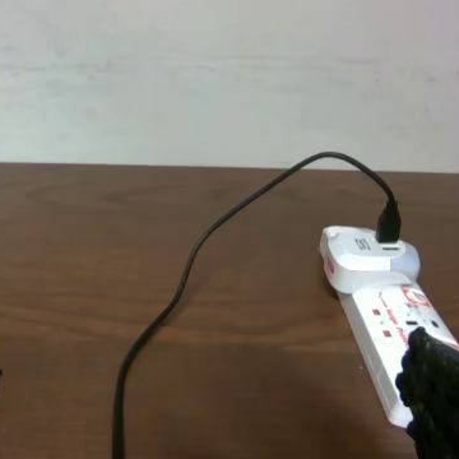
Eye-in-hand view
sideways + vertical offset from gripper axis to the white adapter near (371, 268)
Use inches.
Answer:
right: 5.7 in, down: 3.7 in
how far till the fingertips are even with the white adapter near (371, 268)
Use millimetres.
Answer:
211 mm
